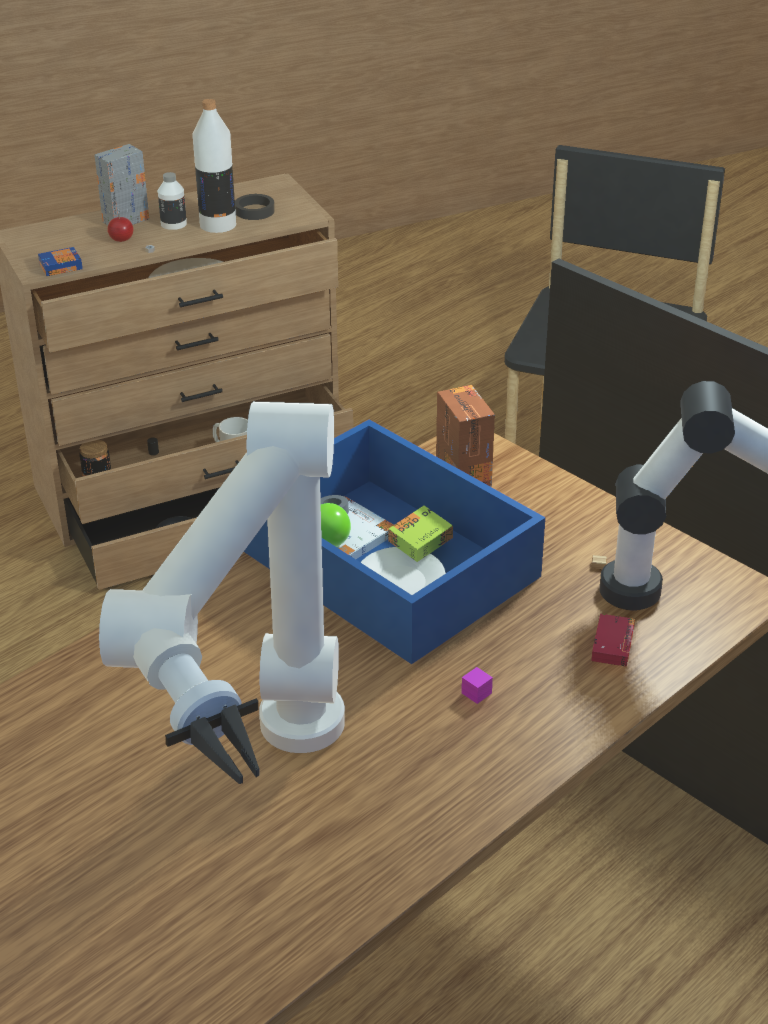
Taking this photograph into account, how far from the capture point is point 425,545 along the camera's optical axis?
99.66 inches

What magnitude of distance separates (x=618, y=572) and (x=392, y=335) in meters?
2.49

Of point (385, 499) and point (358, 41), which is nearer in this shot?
point (385, 499)

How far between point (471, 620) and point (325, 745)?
0.35 meters

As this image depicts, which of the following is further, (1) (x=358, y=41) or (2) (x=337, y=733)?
(1) (x=358, y=41)

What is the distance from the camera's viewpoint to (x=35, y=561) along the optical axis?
394.3 cm

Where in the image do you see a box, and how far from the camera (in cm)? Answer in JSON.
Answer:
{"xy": [613, 640], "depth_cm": 238.1}

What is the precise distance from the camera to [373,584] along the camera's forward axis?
2.35 metres

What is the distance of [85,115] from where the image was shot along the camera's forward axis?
15.537ft

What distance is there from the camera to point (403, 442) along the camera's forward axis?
2639 mm

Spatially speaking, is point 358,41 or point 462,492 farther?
point 358,41

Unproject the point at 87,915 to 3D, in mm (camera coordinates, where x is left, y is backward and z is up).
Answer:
(378, -1992, -514)

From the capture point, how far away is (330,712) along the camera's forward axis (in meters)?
2.24

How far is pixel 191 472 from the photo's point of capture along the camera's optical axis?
3852 mm

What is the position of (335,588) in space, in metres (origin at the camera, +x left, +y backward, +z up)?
(0.076, -2.436, -0.119)

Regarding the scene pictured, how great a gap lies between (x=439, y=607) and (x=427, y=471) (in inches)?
13.18

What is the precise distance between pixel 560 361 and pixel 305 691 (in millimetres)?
1104

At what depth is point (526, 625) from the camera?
8.011ft
